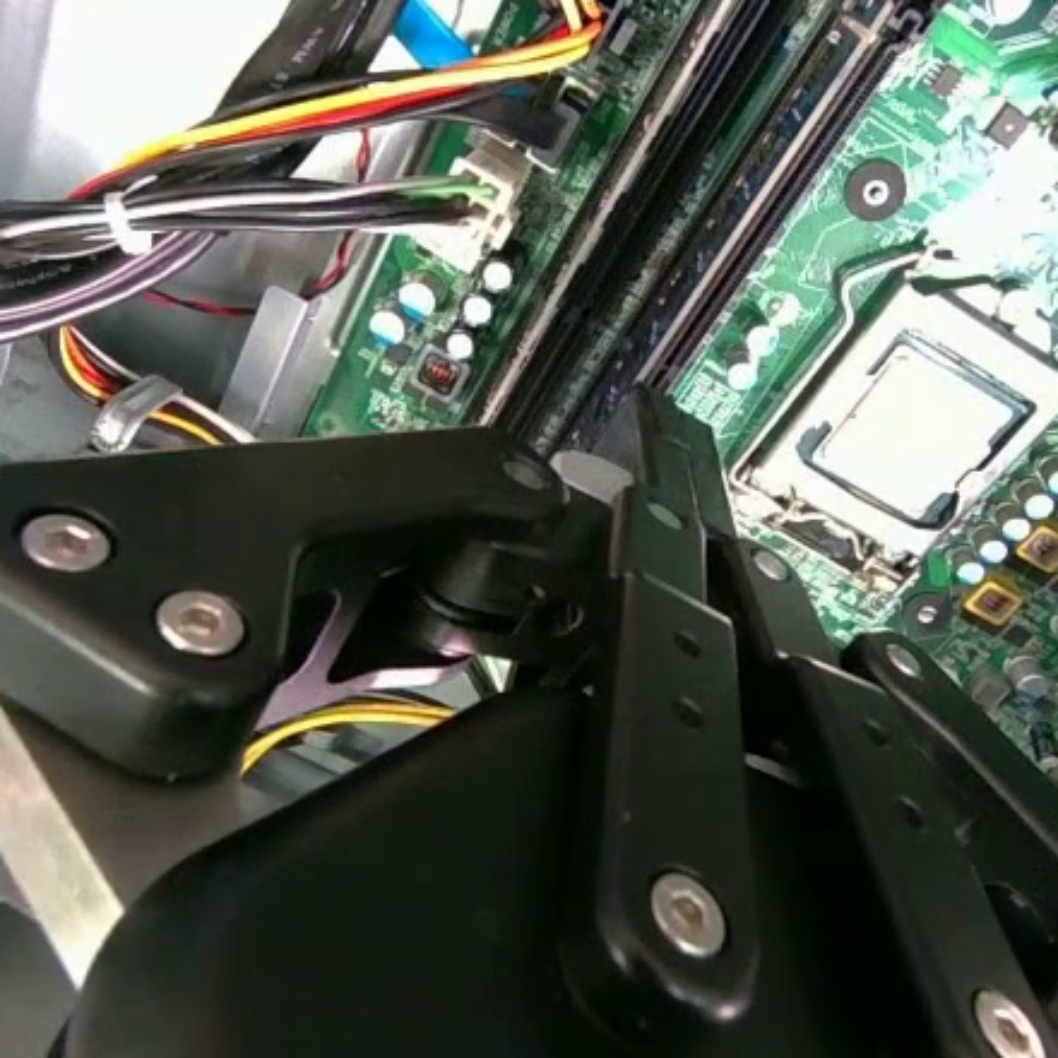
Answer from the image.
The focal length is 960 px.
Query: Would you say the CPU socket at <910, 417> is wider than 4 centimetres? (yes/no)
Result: Yes
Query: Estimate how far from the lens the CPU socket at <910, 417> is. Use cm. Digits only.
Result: 20.7
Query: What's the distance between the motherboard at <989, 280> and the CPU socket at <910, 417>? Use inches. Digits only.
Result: 1.3
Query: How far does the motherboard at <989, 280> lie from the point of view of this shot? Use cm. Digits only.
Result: 19.4
